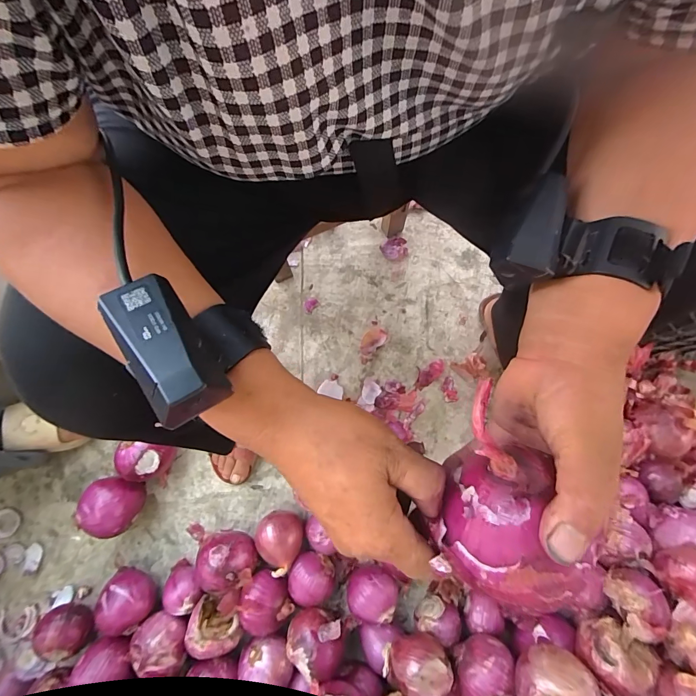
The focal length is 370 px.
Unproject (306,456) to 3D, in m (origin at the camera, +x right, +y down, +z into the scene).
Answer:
(-0.022, 0.057, 0.193)

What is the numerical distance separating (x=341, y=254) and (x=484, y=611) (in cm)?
68.0

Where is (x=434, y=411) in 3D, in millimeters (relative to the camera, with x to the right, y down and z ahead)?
(166, 121, 702)

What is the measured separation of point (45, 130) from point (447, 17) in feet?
0.679

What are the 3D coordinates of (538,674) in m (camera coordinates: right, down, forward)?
(0.246, 0.422, 0.475)

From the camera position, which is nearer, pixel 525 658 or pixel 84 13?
pixel 84 13

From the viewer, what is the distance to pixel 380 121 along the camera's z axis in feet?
0.776

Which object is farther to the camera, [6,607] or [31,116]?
[6,607]

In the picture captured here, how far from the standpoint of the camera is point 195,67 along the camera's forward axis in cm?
18.0

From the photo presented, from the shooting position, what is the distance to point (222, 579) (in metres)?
0.557

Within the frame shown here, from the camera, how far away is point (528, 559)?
0.582 feet

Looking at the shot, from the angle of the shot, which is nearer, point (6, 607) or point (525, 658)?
point (525, 658)

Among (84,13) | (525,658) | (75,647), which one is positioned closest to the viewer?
(84,13)

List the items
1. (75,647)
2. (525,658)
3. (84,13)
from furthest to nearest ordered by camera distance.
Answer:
(75,647)
(525,658)
(84,13)

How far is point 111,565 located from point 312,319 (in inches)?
21.96

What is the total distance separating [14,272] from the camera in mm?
198

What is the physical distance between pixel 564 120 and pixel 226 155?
21.5 centimetres

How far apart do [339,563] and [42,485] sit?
0.547 metres

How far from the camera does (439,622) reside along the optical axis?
0.555m

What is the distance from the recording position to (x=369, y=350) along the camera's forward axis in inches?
28.13

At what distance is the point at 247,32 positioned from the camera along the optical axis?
0.522ft

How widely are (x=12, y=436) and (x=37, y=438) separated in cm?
3.2

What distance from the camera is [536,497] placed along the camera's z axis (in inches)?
7.22
